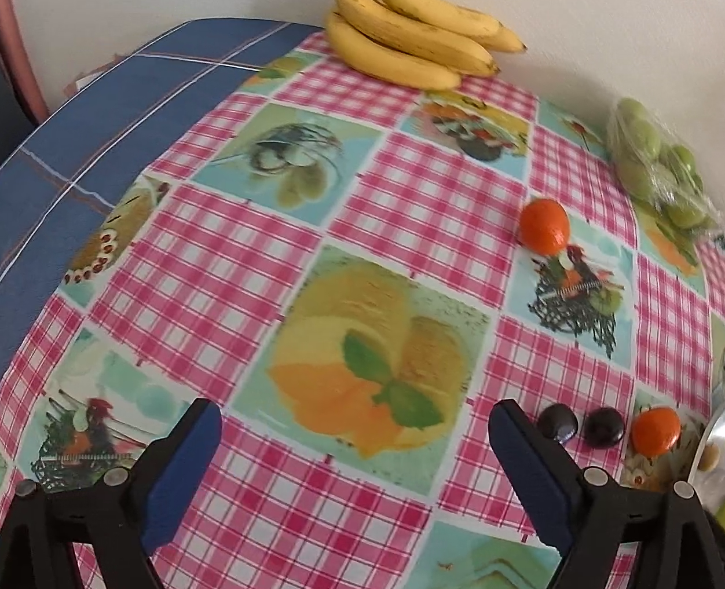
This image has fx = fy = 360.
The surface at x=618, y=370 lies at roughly 202 mm from the camera.
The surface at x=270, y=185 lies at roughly 245 mm from the camera.
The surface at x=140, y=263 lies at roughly 208 mm from the camera.
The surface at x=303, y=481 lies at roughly 160 mm from the camera.
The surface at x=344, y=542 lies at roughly 147 mm from the camera.
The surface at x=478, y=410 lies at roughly 185 mm from the camera.
